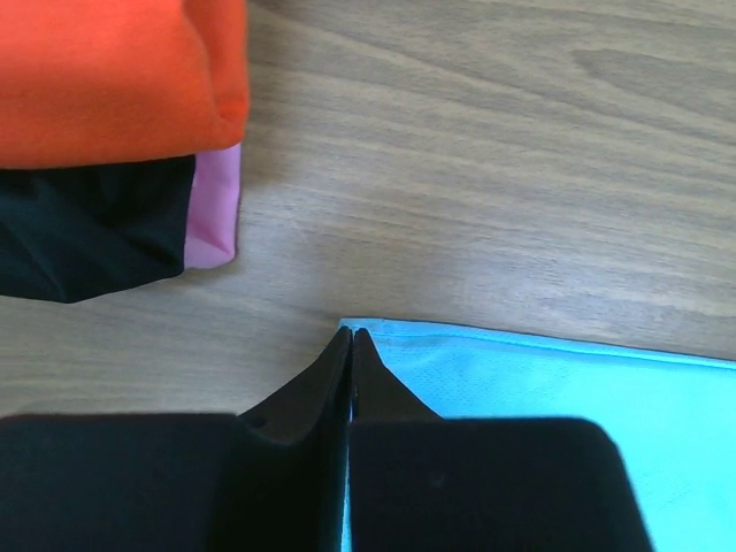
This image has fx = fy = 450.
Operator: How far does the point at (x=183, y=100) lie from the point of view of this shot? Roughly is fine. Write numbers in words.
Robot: Ten centimetres.
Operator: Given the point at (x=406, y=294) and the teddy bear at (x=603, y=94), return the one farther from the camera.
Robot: No teddy bear visible.
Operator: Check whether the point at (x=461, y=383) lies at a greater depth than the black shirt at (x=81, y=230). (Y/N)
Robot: Y.
